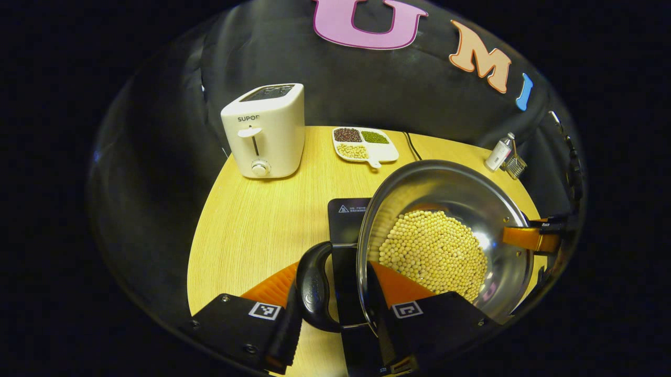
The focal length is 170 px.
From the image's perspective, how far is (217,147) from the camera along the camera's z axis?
0.45 meters

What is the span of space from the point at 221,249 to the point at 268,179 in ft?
0.56

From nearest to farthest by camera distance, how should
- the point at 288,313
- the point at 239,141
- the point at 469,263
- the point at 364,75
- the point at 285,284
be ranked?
the point at 288,313 → the point at 285,284 → the point at 469,263 → the point at 239,141 → the point at 364,75

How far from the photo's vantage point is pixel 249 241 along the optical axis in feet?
0.72

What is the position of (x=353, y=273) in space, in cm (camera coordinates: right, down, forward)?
(1.8, 9.8, 15.8)

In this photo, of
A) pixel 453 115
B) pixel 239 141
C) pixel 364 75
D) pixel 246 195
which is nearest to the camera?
pixel 239 141

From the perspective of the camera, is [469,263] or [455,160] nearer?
[469,263]

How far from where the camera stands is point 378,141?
41.1 cm

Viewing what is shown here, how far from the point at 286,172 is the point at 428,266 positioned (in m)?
0.29

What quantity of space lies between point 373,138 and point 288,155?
24.7 centimetres

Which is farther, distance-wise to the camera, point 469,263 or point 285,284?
point 469,263

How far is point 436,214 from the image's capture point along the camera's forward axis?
0.21 meters

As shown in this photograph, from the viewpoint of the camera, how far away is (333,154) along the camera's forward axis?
1.227 ft

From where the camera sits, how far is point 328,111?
0.42 metres

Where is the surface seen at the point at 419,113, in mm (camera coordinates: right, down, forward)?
(266, -283, 428)

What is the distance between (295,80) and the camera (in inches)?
13.16

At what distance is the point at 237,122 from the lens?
20.4cm

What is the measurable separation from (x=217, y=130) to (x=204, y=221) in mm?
372

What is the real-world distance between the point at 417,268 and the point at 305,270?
0.13 m

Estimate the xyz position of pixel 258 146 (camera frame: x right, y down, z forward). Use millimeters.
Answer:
(-127, -85, 244)

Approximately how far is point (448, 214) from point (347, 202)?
6.27 inches

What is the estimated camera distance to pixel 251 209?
0.26 metres

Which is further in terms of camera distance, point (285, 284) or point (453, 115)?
point (453, 115)
